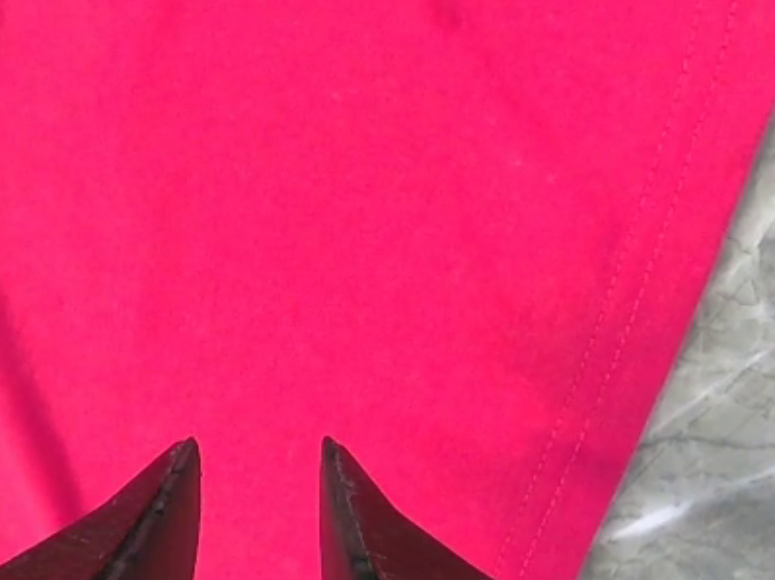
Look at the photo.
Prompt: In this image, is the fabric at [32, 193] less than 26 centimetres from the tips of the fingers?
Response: Yes

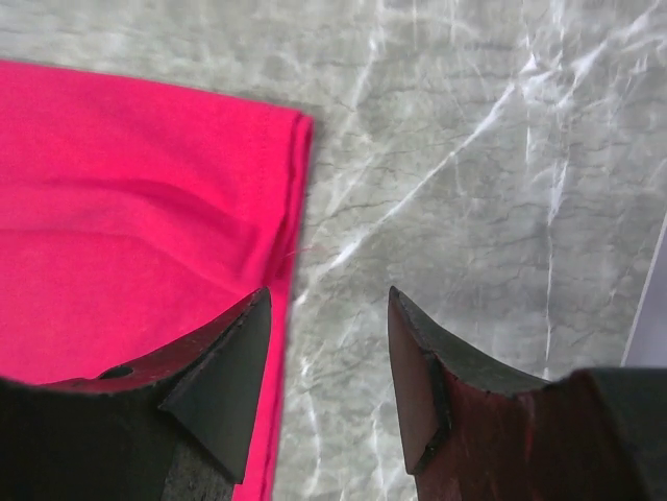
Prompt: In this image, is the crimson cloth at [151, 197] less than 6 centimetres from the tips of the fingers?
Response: No

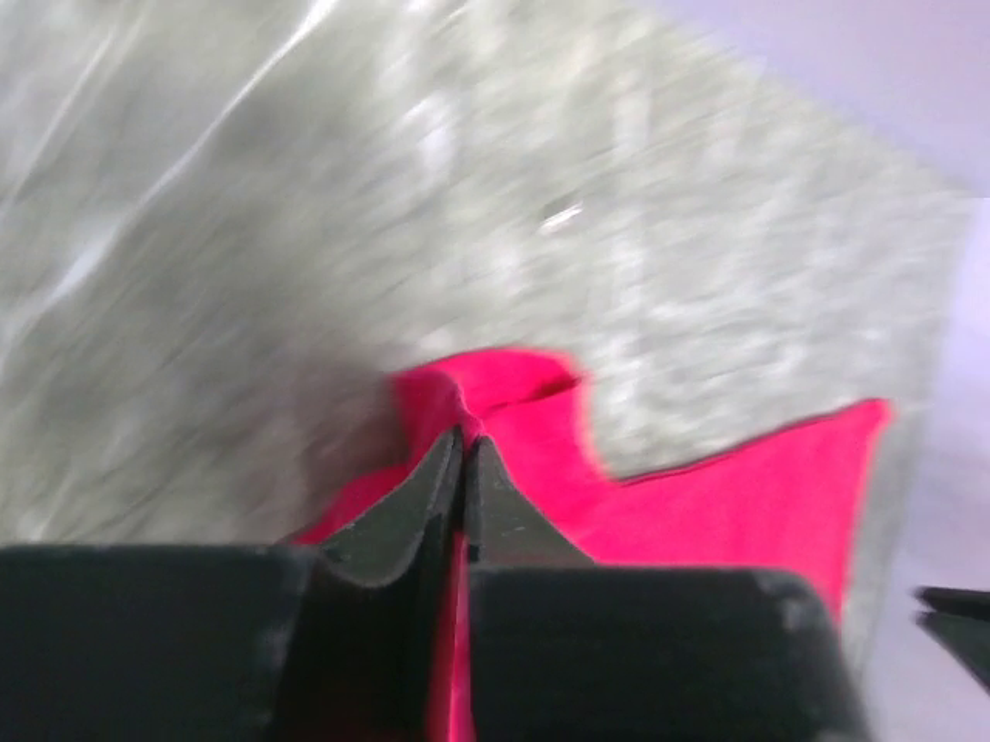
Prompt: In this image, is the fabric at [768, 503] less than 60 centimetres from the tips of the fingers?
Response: Yes

